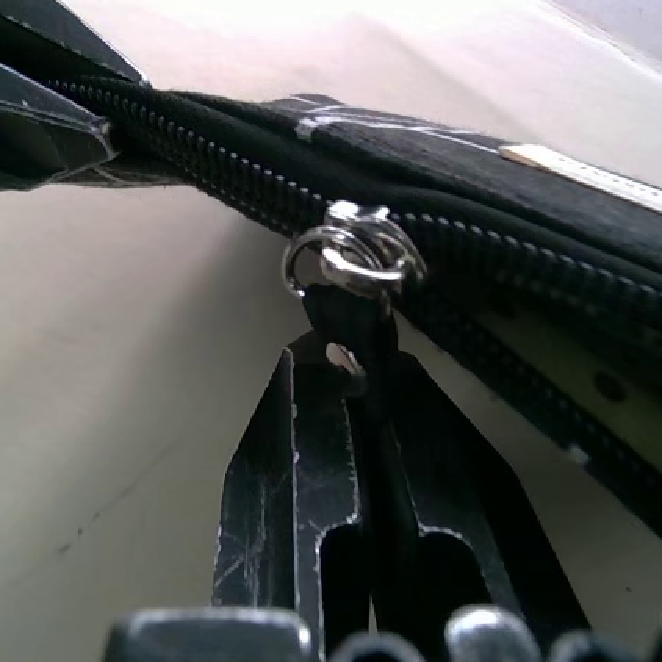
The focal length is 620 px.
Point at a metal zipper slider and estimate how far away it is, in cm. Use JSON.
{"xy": [371, 259], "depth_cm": 7.1}
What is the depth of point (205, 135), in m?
0.081
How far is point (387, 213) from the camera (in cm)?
7.1
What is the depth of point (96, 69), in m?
0.101
